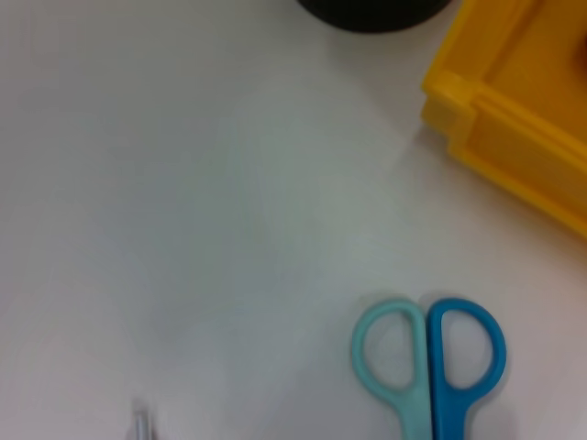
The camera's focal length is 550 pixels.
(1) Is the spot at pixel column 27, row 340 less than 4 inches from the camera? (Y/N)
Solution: N.
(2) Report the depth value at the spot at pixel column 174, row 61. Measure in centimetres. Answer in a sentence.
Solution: From where the picture was taken, the spot at pixel column 174, row 61 is about 22.2 centimetres away.
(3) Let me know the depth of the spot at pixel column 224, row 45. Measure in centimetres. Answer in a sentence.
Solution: The spot at pixel column 224, row 45 has a depth from the camera of 22.2 centimetres.
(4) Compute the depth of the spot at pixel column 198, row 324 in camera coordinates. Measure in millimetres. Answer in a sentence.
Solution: Looking through the camera, the spot at pixel column 198, row 324 is about 201 millimetres away.
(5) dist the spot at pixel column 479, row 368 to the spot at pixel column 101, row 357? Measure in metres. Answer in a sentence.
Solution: The Euclidean distance from the spot at pixel column 479, row 368 to the spot at pixel column 101, row 357 measures 0.133 metres.
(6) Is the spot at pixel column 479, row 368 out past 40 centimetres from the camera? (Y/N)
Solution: N.
